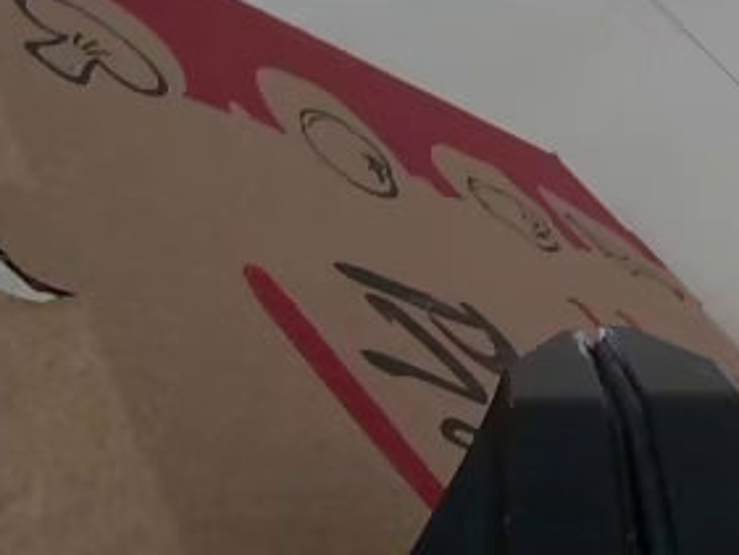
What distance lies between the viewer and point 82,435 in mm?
86

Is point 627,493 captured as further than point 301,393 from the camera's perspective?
No

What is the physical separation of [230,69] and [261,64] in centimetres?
1.2

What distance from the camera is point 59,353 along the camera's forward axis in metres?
0.091

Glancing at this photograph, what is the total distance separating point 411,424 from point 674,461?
0.050 m

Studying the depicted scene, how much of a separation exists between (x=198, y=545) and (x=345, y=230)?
7.0cm

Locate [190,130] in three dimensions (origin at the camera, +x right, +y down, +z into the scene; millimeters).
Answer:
(-23, -19, 137)

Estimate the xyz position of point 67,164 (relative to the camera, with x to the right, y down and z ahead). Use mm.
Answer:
(-31, -12, 112)

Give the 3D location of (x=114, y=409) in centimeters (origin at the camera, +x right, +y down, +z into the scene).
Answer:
(-2.1, 1.1, 8.8)

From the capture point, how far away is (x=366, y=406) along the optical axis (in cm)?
11.1

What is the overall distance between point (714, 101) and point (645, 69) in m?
0.028

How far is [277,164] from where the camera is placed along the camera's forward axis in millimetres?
148

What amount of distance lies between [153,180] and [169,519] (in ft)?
0.160

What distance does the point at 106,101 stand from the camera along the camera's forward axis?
128 mm

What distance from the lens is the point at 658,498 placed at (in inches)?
2.57

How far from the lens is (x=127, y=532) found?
0.267 feet

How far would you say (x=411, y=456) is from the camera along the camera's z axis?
0.108m

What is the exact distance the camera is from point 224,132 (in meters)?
0.144

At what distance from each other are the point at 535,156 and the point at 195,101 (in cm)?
14.5
